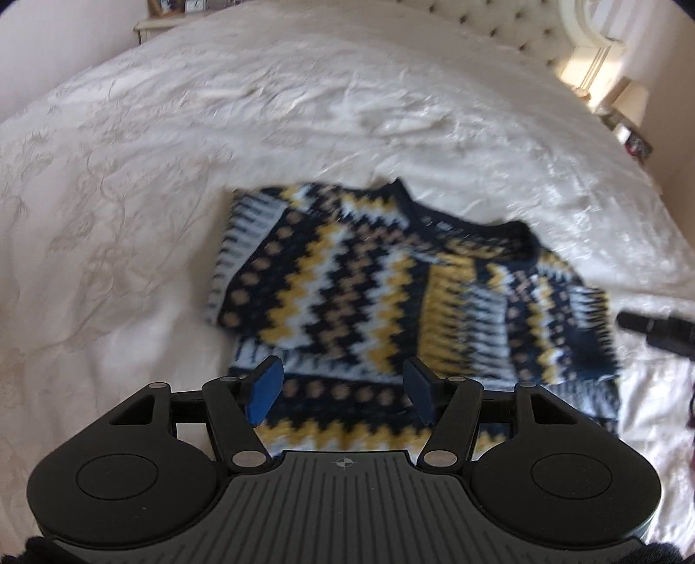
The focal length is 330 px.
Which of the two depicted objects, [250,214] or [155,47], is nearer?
[250,214]

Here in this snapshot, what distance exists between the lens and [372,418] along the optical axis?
0.209 meters

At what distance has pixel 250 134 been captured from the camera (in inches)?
14.13

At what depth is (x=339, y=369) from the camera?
0.737 feet

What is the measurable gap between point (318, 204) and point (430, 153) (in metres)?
0.218

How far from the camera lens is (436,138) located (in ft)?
1.484

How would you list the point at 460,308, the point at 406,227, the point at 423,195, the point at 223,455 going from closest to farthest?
the point at 223,455 → the point at 460,308 → the point at 406,227 → the point at 423,195

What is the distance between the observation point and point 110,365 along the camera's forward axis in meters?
0.192

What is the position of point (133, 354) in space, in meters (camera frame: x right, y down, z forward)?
(-0.158, 0.049, 0.202)

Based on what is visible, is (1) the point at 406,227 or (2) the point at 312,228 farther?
(1) the point at 406,227

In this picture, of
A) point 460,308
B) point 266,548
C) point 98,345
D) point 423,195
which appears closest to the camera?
point 266,548

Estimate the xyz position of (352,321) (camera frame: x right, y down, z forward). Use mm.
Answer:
(6, 25, 241)

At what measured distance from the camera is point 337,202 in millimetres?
314

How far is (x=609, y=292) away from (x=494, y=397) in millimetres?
427

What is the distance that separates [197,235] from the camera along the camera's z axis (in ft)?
0.874

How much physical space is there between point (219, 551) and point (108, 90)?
66.8 centimetres

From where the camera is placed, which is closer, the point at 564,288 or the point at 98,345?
the point at 98,345

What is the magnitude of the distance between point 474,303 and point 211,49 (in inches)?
29.20

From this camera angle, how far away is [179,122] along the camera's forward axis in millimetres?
354

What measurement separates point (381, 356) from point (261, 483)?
0.183m

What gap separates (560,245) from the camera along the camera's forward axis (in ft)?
1.226

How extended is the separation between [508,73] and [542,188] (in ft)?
2.464

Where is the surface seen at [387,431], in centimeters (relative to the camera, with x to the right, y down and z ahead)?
(3.0, 9.8, 20.5)
